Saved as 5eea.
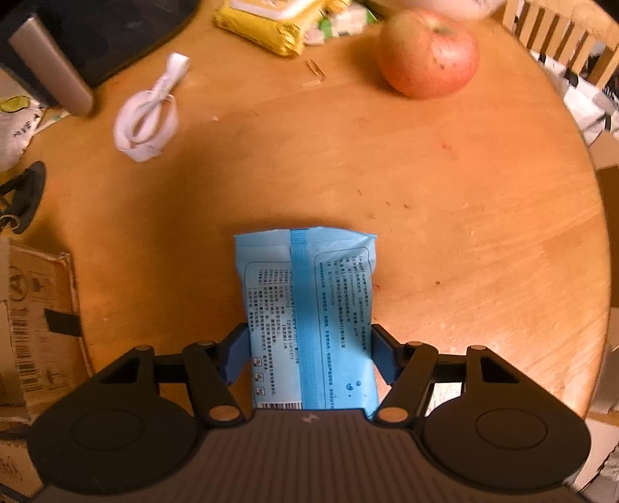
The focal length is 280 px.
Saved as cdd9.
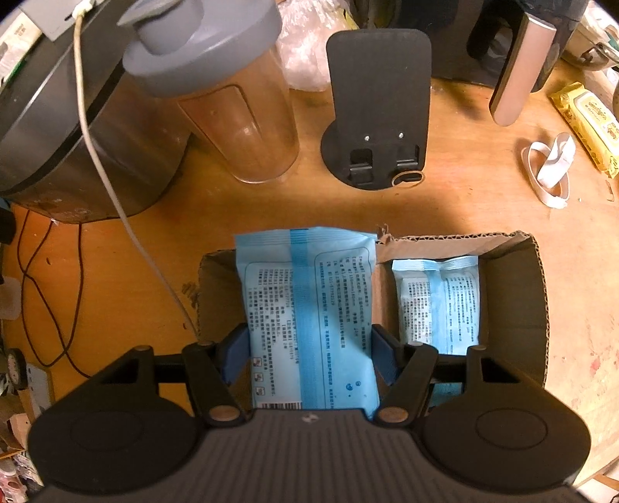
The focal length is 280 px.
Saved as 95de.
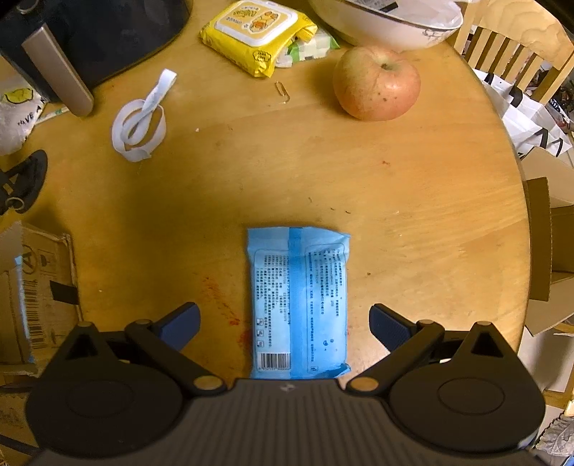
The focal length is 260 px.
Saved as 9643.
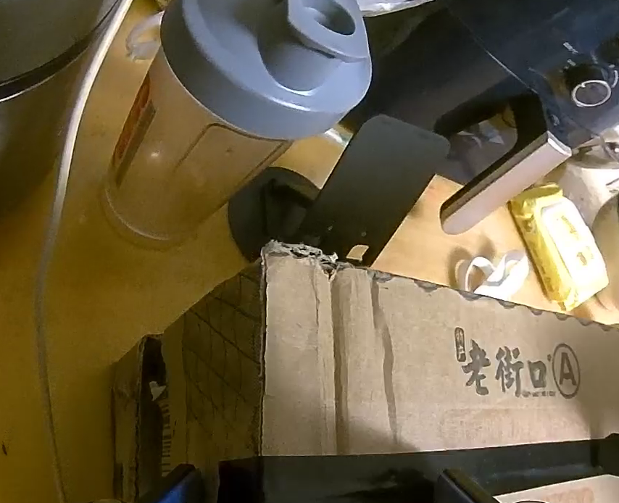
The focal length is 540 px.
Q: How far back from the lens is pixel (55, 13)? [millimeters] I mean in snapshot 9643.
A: Around 144 mm.
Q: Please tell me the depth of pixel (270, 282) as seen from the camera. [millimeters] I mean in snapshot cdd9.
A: Maybe 139 mm.
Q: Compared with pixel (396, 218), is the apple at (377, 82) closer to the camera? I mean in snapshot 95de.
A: Yes
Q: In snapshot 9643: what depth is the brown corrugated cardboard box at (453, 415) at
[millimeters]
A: 147 mm.
